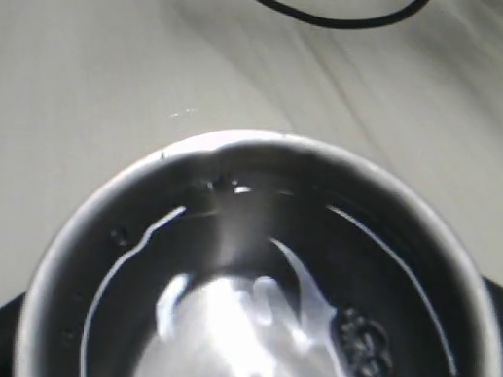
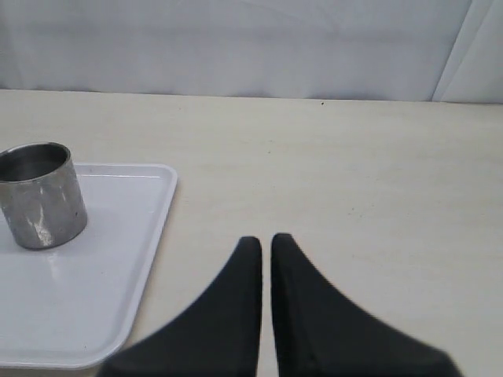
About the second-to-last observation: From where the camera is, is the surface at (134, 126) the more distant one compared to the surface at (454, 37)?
no
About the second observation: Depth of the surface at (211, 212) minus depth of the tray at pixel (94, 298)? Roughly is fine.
98mm
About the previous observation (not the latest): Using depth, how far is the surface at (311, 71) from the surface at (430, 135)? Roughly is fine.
68mm
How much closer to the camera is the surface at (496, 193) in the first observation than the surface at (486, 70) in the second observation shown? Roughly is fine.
467mm
